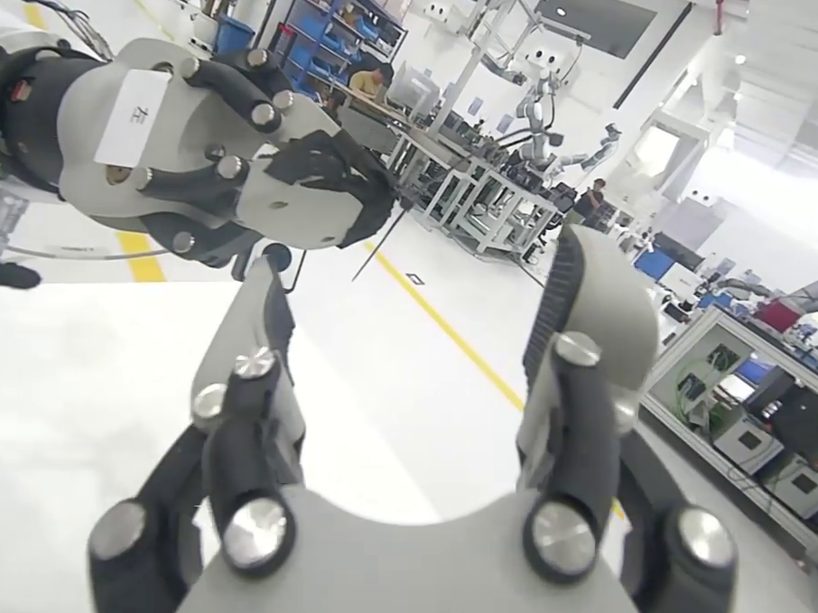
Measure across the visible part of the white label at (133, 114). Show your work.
Actual span: about 3.8 cm
Edges: (114, 166), (150, 70)
Span in pixels = sqrt((150 - 114)^2 + (166 - 70)^2) = 103 px
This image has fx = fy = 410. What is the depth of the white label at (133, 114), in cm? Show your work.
Distance = focal length * actual span / span in pixels = 410 * 3.8 / 103 = 15.1 cm
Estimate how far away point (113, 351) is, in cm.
41.3
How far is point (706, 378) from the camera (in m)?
2.587
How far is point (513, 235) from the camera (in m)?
4.547
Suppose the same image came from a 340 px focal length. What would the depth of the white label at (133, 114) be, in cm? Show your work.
Distance = focal length * actual span / span in pixels = 340 * 3.8 / 103 = 12.5 cm
